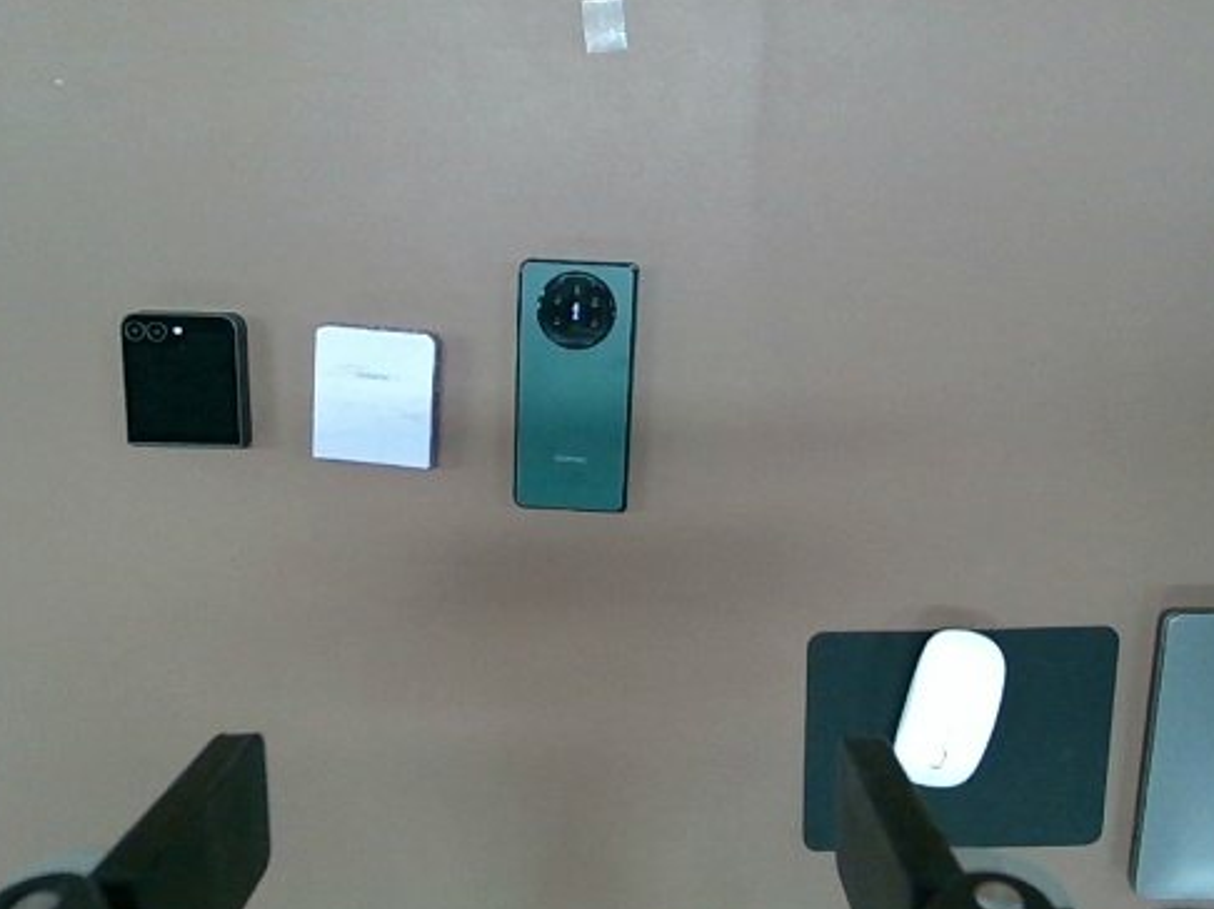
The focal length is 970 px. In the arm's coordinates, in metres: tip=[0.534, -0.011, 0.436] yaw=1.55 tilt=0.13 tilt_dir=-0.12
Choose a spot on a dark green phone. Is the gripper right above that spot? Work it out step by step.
Dark green phone: pixel (575, 305)
Where the gripper would land: (606, 339)
Offset right in the image ≈ -0.017 m
Offset up in the image ≈ 0.021 m
Image right, in the arm's axes = (cos(yaw), sin(yaw)) = (cos(1.55), sin(1.55)) = (0.021, 1.000)
Image up, in the arm's axes = (-sin(yaw), cos(yaw)) = (-1.000, 0.021)
Move = offset right · image right + offset up · image up = -0.017 · (0.021, 1.000) + 0.021 · (-1.000, 0.021) = (-0.021, -0.017) m
Target = tip + move = (0.534, -0.011) + (-0.021, -0.017) = (0.513, -0.028) m
Distance to move = √((-0.021)² + (-0.017)²) = 0.027 m
Lined up (within 0.02 m)? 0.027 ≥ 0.02, so no
